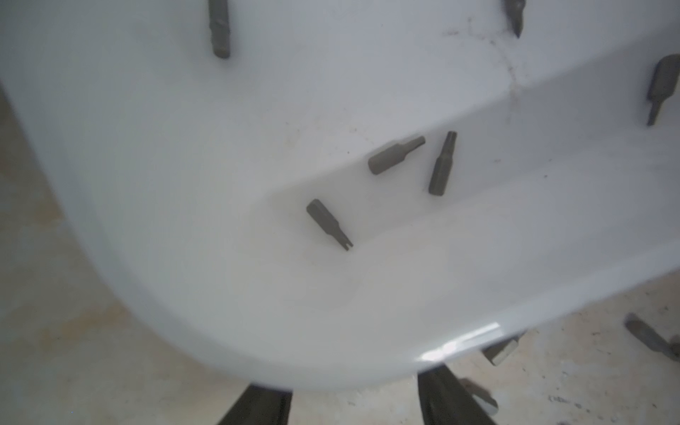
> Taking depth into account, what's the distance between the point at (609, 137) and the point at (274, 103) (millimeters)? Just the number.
143
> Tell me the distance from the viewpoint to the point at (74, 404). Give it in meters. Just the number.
0.112
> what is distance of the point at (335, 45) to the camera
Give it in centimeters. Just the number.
9.9
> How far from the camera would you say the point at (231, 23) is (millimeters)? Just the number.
98
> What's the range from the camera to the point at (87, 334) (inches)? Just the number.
4.3
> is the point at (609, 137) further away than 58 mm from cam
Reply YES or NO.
YES
